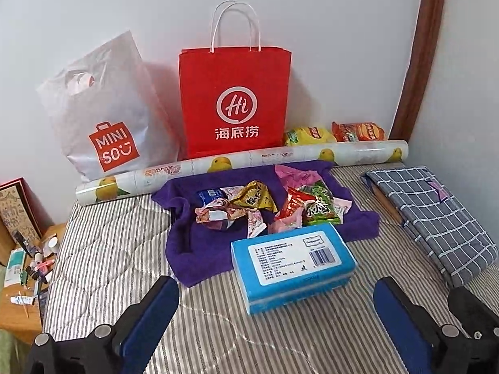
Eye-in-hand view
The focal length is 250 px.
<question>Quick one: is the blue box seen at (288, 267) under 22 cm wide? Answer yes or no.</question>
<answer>Yes.</answer>
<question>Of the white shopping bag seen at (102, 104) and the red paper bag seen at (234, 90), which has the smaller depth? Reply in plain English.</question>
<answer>Measured from the camera, the closer of the white shopping bag seen at (102, 104) and the red paper bag seen at (234, 90) is the white shopping bag.</answer>
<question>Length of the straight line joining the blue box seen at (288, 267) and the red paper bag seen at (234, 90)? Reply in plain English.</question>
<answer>Straight-line distance, the blue box seen at (288, 267) to the red paper bag seen at (234, 90): 35.7 cm.</answer>
